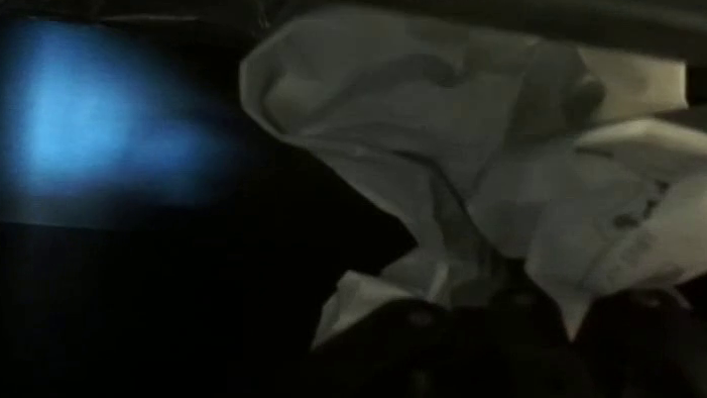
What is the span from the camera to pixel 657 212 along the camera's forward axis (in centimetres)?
12.4

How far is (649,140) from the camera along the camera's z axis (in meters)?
0.126

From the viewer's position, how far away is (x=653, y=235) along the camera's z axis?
0.411 ft

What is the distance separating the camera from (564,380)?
0.317 ft

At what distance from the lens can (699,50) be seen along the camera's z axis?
0.073 metres

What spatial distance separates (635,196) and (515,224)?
2.4 centimetres

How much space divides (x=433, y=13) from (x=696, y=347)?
7.2cm

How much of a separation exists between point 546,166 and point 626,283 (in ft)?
0.085

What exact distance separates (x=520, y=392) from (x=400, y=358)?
0.078ft

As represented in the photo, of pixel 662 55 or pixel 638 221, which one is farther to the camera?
pixel 638 221

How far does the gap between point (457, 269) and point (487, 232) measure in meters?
0.010

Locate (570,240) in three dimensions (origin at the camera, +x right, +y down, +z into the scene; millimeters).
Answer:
(39, 8, 133)

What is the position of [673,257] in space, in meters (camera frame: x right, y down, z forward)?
(0.057, 0.010, 0.128)

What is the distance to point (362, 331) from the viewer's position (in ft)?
0.385

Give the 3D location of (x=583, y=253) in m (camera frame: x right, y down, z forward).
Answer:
(0.042, 0.010, 0.131)

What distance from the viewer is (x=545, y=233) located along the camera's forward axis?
0.444 ft

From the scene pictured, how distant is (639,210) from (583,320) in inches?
0.91

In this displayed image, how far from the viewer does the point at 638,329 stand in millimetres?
123

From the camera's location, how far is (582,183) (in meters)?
0.132
